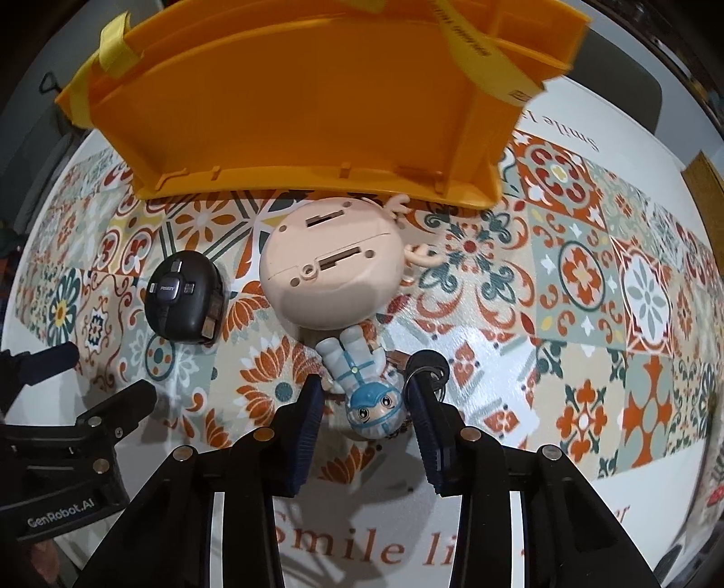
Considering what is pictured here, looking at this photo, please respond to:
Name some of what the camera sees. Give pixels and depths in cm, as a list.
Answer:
- small blue-suited figurine keychain [367, 389]: 11.2 cm
- bin [302, 113]: 11.3 cm

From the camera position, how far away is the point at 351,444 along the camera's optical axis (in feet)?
0.426

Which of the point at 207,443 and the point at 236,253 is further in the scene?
the point at 236,253

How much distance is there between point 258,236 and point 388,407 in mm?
127

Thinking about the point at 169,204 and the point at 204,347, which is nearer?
the point at 204,347

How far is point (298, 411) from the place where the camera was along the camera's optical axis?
0.287 ft

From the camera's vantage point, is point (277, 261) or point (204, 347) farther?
point (204, 347)

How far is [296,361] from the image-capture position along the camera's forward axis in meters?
0.142

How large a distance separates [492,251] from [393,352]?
88mm

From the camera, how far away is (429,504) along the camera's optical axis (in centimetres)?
12.0

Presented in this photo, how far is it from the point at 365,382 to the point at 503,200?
0.154m

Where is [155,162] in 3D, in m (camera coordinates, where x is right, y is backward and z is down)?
(-0.159, -0.143, -0.113)

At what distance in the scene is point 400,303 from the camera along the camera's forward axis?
0.489 feet

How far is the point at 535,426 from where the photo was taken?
12.8 centimetres

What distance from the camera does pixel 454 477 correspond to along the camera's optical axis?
0.203ft

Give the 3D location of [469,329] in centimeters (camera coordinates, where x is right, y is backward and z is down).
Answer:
(5.6, -14.5, 1.0)

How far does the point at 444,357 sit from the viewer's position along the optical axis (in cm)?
13.4

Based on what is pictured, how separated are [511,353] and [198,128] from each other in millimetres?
226
